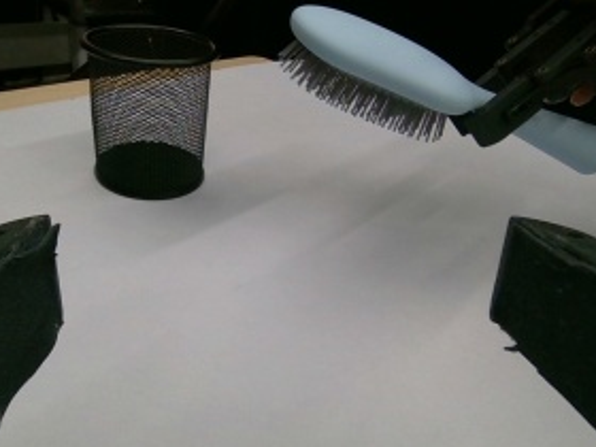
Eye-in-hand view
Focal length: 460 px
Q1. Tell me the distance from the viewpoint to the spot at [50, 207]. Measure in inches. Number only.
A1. 11.4

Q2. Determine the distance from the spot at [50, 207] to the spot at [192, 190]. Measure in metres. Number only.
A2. 0.100

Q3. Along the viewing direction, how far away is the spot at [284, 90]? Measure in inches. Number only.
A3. 22.8

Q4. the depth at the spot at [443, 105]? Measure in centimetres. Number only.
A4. 27.9

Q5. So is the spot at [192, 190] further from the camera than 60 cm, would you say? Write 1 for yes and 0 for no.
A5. 0

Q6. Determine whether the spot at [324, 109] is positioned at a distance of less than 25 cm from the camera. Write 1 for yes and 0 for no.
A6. 0

